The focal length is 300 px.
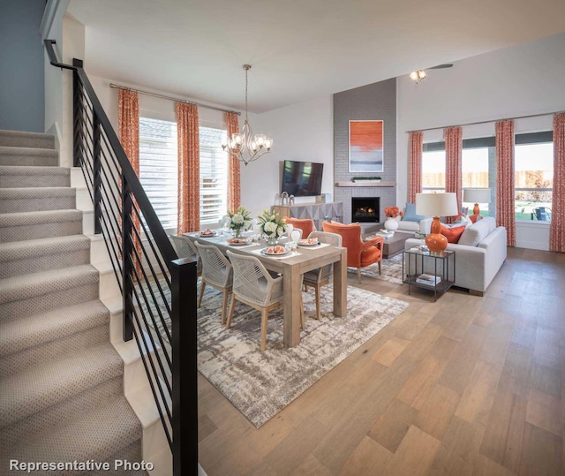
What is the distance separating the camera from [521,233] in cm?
687

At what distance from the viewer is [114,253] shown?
1.82 meters

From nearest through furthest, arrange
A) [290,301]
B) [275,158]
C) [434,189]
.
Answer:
[290,301] → [275,158] → [434,189]

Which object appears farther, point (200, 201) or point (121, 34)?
point (200, 201)

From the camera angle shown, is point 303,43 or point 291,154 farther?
point 291,154

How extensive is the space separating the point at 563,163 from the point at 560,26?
4.57m

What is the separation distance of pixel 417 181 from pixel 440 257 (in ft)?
16.9

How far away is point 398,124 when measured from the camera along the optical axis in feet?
27.7

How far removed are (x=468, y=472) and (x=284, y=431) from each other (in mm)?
964

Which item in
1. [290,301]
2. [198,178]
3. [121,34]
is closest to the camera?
[290,301]

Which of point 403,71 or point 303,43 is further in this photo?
point 403,71

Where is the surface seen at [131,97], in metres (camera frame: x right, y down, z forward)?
(-2.30, -2.15, 4.52)

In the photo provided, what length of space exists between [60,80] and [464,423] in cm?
424

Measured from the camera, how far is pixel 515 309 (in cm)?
344

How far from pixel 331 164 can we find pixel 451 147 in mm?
3027

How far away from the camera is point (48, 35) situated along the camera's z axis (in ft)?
11.0

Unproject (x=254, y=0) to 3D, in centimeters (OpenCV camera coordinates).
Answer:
(-24, -203, 252)

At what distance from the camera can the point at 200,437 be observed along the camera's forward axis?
1714mm

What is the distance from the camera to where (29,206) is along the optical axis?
2.04 m

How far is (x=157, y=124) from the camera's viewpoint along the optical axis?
496cm

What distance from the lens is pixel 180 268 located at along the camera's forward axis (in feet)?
3.39

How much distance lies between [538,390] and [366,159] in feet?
23.6

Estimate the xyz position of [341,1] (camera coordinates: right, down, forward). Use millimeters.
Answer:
(500, -2015, 2516)
